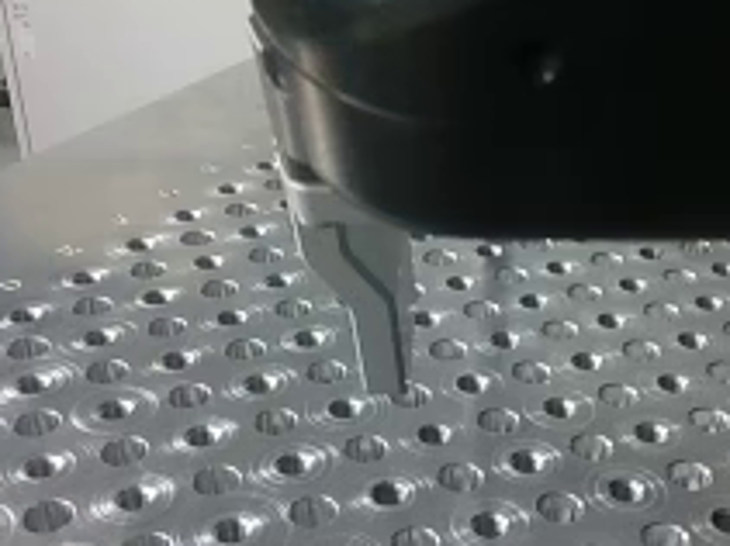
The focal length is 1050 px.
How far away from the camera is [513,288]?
0.262 meters

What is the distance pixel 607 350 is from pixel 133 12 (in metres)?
1.417

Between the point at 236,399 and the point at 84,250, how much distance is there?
0.258 feet

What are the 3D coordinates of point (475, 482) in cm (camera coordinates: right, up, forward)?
(2.1, -4.0, 19.8)

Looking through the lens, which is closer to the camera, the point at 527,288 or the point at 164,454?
the point at 164,454

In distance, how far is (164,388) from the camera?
0.224 meters

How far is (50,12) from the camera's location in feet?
5.308

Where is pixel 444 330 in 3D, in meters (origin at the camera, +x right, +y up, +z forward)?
(0.018, -0.013, 0.245)

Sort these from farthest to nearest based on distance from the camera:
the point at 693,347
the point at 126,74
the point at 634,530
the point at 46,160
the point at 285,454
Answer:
the point at 126,74 > the point at 46,160 > the point at 693,347 > the point at 285,454 > the point at 634,530

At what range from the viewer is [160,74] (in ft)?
5.158

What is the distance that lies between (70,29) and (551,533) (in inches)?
60.99

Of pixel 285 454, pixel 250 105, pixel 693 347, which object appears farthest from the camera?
pixel 250 105

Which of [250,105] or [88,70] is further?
[88,70]

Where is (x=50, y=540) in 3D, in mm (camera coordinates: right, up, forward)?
(-52, -45, 185)

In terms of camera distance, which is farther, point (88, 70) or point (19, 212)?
point (88, 70)

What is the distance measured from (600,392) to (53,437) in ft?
0.361

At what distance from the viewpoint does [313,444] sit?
20.8 centimetres

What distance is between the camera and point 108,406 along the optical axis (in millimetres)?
220

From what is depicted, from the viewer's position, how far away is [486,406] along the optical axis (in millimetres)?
218

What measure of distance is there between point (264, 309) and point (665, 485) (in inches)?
4.11

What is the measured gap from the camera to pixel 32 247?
0.280 meters

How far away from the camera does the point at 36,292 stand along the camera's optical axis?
0.852ft

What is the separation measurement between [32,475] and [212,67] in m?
1.370
